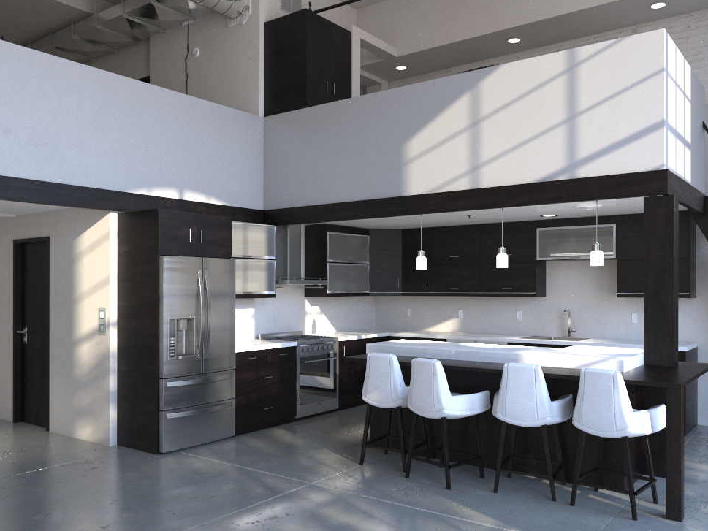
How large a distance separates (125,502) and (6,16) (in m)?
7.46

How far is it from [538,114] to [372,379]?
2714mm

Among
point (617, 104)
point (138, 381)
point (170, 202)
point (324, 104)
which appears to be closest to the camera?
point (617, 104)

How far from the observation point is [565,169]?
18.1 feet

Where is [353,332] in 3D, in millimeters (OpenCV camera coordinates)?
(-10, 886, 8532)

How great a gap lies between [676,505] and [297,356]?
4074mm

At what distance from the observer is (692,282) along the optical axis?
6793 mm

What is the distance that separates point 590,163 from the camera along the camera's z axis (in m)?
5.40

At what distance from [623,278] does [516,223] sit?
4.60 ft

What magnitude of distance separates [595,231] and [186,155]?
4.56 m

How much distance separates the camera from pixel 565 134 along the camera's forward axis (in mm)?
5535

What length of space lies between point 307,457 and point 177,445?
1.19m

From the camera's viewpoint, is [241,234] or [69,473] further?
[241,234]

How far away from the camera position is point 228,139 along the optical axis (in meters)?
7.25

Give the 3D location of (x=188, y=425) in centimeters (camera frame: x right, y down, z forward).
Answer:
(-151, 145, 587)

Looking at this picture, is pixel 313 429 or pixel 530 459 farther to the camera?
pixel 313 429

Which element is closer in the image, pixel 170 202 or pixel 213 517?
pixel 213 517

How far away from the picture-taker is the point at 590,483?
4281 mm

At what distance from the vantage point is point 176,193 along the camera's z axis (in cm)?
666

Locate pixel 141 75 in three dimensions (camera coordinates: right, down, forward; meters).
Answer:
(-3.04, -2.72, 9.28)

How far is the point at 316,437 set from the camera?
20.9 feet

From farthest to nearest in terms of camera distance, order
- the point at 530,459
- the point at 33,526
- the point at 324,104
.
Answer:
the point at 324,104
the point at 530,459
the point at 33,526

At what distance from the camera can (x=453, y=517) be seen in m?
4.13
